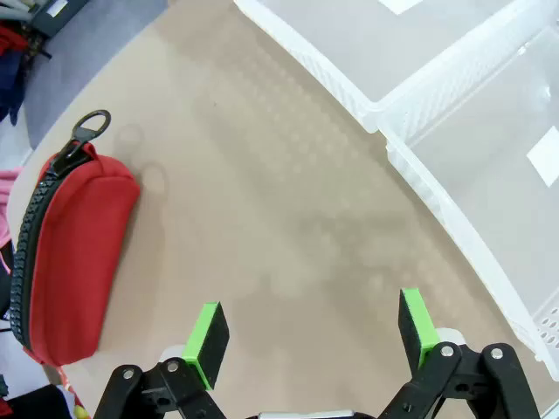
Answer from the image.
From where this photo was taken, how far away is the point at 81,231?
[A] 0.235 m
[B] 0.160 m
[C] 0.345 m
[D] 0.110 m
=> A
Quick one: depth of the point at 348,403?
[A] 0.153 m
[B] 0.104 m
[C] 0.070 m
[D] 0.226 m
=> D
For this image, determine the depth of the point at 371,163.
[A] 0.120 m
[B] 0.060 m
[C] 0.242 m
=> C
